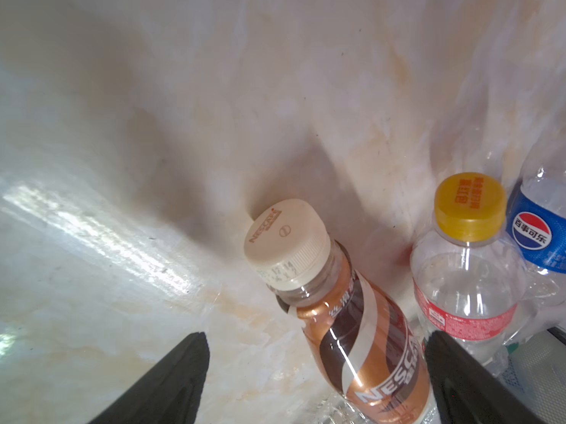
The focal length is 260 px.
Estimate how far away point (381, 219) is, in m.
0.153
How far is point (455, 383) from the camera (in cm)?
7.7
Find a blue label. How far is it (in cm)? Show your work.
Pixel: (559, 244)
Edge pixels: (544, 267), (563, 217)
Apparent size = √((563 - 544)² + (267 - 217)²) = 53 px
Actual size ≈ 3.9 cm
Depth = focal length · actual size / apparent size = 260 · 3.9 / 53 = 19.1 cm
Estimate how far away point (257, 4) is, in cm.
7.4
